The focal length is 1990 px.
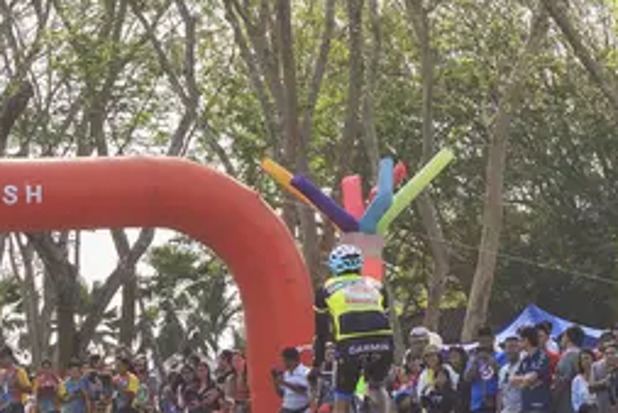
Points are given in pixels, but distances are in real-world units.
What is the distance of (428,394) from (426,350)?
1.01 metres

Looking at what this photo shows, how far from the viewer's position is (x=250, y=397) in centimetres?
2631

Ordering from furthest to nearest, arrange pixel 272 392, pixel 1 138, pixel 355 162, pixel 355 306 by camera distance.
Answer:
1. pixel 355 162
2. pixel 1 138
3. pixel 272 392
4. pixel 355 306

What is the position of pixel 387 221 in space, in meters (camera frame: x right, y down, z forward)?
(0.81, 0.15, 20.73)

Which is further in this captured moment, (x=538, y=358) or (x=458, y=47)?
(x=458, y=47)

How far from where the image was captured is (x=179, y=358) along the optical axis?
103 ft

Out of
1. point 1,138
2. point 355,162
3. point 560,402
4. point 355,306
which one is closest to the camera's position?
point 355,306

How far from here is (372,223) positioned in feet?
67.7

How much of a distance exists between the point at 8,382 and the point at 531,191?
1004 inches

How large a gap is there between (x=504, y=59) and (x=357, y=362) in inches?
1059

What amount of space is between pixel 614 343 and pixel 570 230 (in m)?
31.0

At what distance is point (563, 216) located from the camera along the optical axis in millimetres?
52103

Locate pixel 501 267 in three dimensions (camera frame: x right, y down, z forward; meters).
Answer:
(5.19, 1.64, 53.45)

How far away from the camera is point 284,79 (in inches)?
1155

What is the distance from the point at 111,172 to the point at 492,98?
23.8 meters

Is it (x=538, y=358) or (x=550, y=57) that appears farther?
(x=550, y=57)

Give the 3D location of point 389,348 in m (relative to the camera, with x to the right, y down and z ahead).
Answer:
(0.58, 1.01, 14.25)

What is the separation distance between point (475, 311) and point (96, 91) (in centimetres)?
982

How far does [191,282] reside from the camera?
71.5m

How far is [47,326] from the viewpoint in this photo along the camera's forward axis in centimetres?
4911

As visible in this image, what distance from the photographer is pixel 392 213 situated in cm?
2083

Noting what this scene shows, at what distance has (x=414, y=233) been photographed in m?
53.2

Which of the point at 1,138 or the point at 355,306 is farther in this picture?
the point at 1,138
